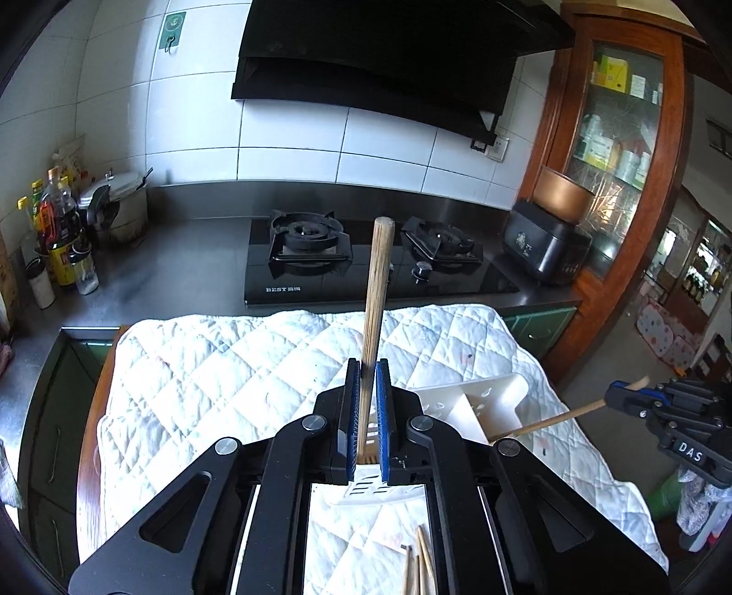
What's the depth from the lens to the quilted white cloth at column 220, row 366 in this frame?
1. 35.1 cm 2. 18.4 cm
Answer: 1
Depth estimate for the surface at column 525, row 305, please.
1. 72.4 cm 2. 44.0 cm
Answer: 1
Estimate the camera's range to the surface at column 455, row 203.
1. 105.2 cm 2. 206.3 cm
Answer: 1
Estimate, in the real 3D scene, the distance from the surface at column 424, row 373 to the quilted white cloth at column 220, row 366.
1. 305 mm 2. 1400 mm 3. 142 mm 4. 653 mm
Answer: 1
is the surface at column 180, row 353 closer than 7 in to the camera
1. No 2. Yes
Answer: 1
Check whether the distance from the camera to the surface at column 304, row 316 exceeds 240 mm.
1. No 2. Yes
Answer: 2
